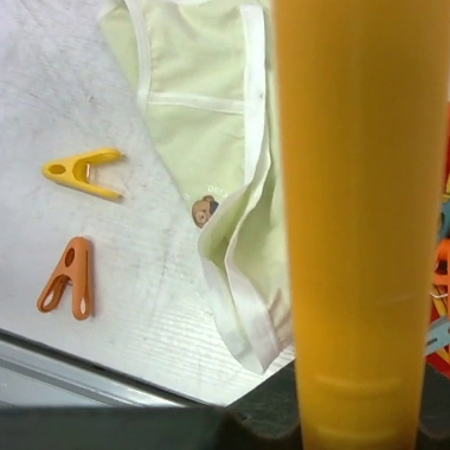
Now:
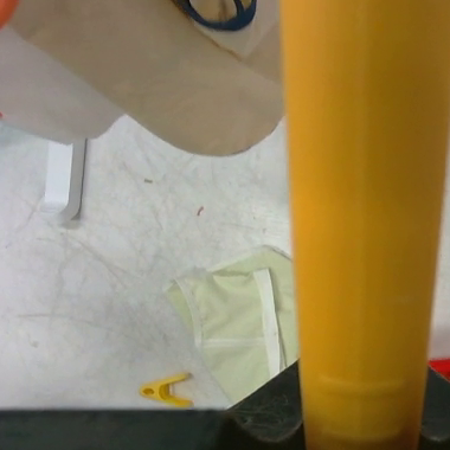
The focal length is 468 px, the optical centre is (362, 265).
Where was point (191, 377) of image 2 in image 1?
[125, 160]
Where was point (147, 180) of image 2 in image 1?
out of view
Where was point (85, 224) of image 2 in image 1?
out of view
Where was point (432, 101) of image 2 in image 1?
moved
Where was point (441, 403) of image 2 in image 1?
on the gripper
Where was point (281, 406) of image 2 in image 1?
on the gripper
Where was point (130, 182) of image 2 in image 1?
out of view
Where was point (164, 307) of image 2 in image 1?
[97, 58]
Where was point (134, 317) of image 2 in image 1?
[49, 69]
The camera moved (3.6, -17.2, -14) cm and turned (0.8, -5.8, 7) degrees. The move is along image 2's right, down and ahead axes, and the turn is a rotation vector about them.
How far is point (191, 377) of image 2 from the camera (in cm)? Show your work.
In image 1: (125, 160)
Lens distortion: small
With the camera's turn undone = (125, 160) rotated by (-0.8, 5.8, -7) degrees = (172, 197)
Parallax in y = 197 − 377 = -180 px
Pixels from centre = 197 − 265 = -68 px
Depth = (focal length × move down − pixels from centre × move ahead) / parallax = (468 × (-17.2) − (-68) × (-14)) / (-180) = (-8049.6 − 952) / (-180) = -9001.6 / (-180) = 50.0 cm
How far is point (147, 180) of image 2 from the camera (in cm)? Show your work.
In image 1: out of view, so can't triangulate
Depth ≈ 51.1 cm
